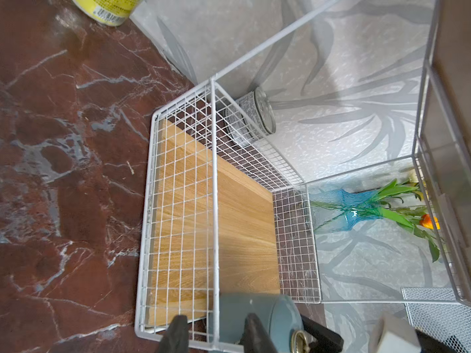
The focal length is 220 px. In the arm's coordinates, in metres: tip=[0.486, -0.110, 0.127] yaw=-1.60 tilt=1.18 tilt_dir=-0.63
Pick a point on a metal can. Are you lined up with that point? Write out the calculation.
Metal can: at (108, 17)
Spot straight below the gripper: (85, 315)
Error right in the picture ≈ -0.041 m, ignoring height (the point only appears right of the landing spot because of the viewpoint)
Error up in the picture ≈ 0.233 m
Picture right, in the arm's axes = (cos(yaw), sin(yaw)) = (cos(-1.60), sin(-1.60)) = (-0.029, -1.000)
Picture up, in the arm's axes = (-sin(yaw), cos(yaw)) = (1.000, -0.029)
Move = error right × picture right + error up × picture up = -0.041 × (-0.029, -1.000) + 0.233 × (1.000, -0.029) = (0.234, 0.034) m
Target = tip + move = (0.486, -0.110) + (0.234, 0.034) = (0.720, -0.076) m
Distance to move = √(0.234² + 0.034²) = 0.236 m
Lined up (within 0.02 m)? 0.236 ≥ 0.02, so no
